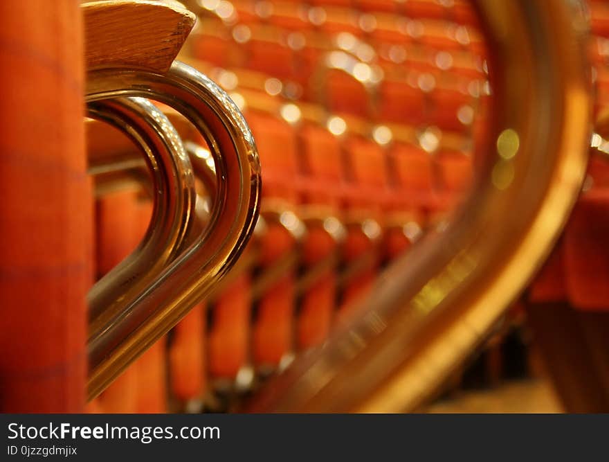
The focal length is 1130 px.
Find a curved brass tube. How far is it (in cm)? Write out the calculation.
Location: (208, 247)
Edge pixels: (92, 397), (208, 81)
Size in the image = sqrt((208 - 92)**2 + (397 - 81)**2) = 337 px
Actual size ~ 28.0 cm
Distance = focal length * actual size / size in the image = 1130 * 28.0 / 337 = 93.9 cm
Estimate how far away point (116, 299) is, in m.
0.997
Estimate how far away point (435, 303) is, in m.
0.752
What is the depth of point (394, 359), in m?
0.732
